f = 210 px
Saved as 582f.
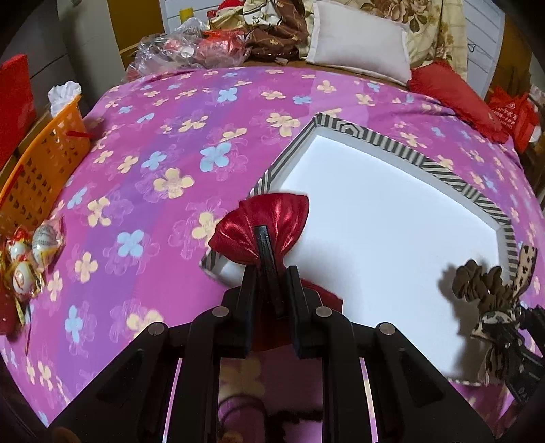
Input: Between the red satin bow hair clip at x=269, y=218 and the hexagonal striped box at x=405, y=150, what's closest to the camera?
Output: red satin bow hair clip
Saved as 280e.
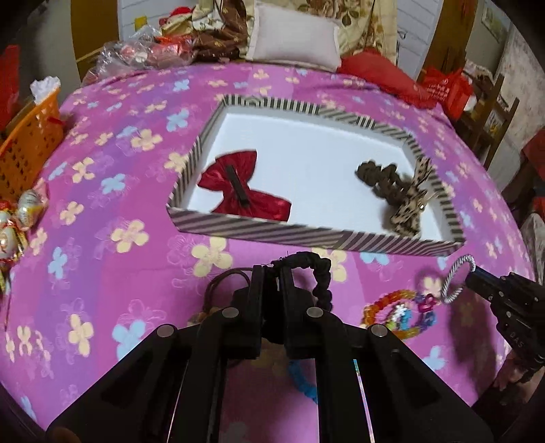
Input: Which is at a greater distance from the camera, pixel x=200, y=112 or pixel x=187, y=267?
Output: pixel x=200, y=112
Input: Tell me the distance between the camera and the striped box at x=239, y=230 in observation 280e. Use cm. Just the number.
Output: 17.3
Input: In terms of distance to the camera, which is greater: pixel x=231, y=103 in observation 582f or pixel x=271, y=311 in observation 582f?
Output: pixel x=231, y=103 in observation 582f
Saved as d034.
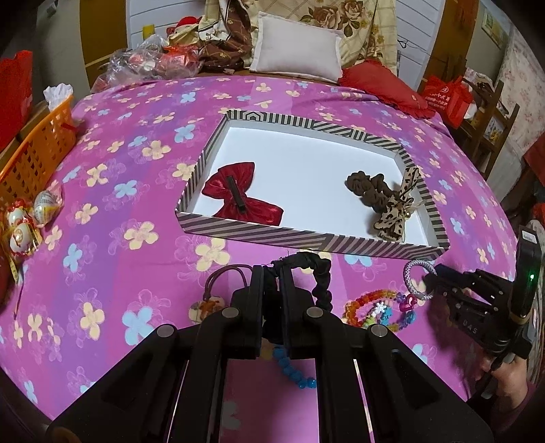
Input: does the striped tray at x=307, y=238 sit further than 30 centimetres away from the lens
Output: no
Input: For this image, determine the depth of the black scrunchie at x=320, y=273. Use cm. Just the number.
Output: 13.2
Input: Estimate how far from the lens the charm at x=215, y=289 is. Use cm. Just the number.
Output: 18.7
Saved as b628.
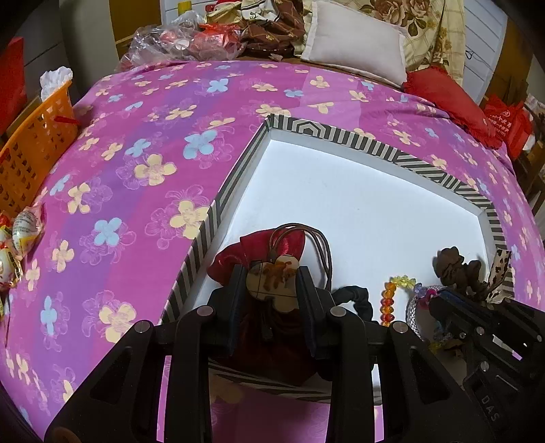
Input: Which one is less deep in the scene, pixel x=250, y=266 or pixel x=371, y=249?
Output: pixel x=250, y=266
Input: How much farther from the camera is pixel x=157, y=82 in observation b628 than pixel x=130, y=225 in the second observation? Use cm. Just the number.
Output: 17.9
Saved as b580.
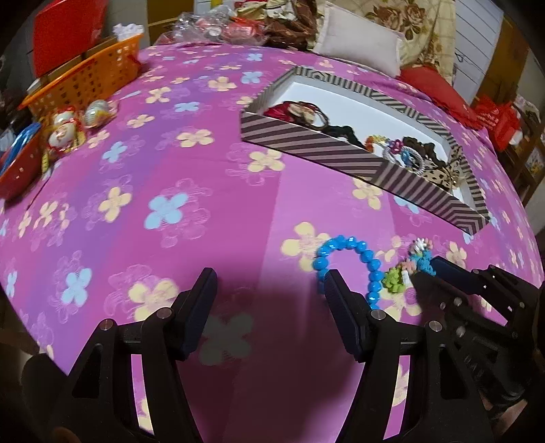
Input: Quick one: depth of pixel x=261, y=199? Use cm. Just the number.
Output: 17.8
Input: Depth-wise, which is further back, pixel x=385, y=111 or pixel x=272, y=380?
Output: pixel x=385, y=111
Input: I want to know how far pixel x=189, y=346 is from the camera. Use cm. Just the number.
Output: 6.8
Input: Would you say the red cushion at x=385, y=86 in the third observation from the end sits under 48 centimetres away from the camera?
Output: no
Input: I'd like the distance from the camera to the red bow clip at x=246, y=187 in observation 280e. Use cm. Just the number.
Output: 20.5
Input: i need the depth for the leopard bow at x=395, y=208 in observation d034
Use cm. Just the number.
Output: 21.4
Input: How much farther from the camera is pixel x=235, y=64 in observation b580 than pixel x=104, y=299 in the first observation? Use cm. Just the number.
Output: 23.1
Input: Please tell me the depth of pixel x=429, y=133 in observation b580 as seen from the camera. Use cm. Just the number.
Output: 29.3
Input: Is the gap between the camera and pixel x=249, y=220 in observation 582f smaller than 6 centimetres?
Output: no
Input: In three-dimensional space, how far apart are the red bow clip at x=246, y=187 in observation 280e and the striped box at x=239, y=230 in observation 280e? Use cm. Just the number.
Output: 5.2
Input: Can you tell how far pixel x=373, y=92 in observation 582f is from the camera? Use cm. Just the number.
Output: 34.9
